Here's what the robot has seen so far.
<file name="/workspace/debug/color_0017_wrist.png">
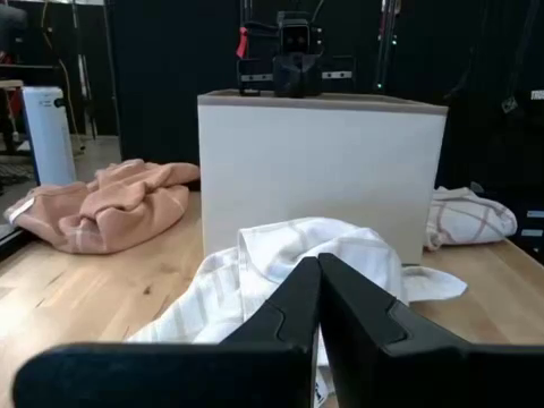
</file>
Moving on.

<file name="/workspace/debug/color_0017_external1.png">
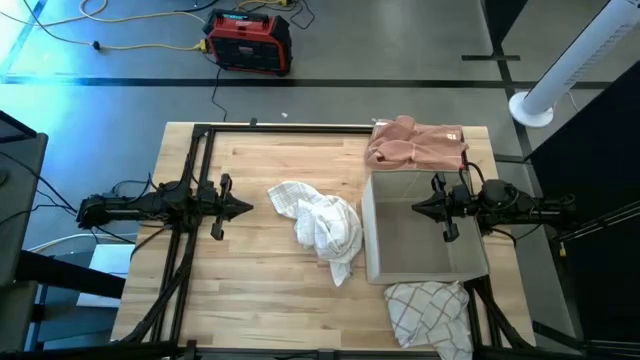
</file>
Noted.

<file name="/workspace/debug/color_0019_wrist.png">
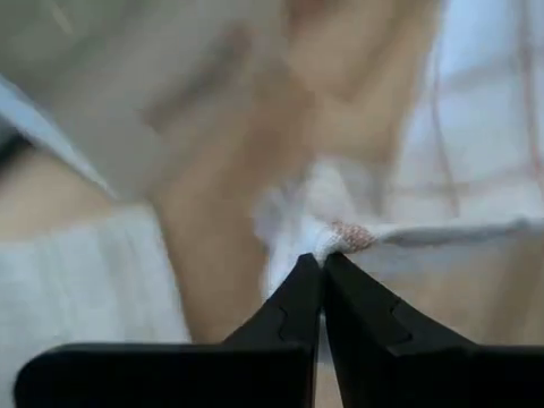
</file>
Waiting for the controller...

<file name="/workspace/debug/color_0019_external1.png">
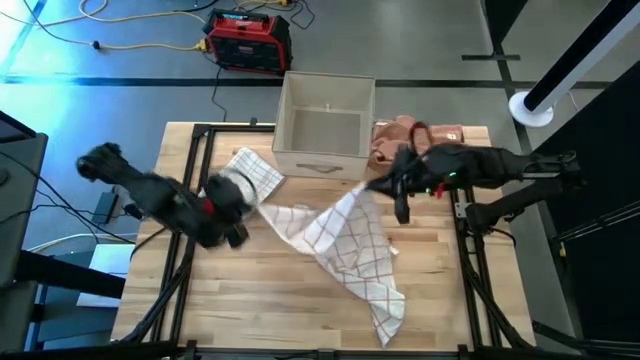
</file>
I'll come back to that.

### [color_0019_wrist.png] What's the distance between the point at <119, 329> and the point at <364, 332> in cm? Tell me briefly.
34.0 cm or so.

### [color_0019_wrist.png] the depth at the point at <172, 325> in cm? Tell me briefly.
The camera is 34.3 cm from the point at <172, 325>.

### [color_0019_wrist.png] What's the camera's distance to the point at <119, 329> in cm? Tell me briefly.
About 35.0 cm from the camera.

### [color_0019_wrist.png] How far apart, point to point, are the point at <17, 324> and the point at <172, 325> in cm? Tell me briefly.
Looks like 15.3 cm.

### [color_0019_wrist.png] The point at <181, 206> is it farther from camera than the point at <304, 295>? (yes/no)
Yes.

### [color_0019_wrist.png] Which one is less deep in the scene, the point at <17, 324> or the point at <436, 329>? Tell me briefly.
Pretty sure it's the point at <436, 329>.

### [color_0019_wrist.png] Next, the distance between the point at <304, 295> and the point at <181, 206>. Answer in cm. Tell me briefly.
It comes to 37.0 cm.

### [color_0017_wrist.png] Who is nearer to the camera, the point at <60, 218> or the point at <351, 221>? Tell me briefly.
The point at <351, 221>, it seems.

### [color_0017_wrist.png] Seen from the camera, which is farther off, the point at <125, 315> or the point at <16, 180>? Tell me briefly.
That's the point at <16, 180>.

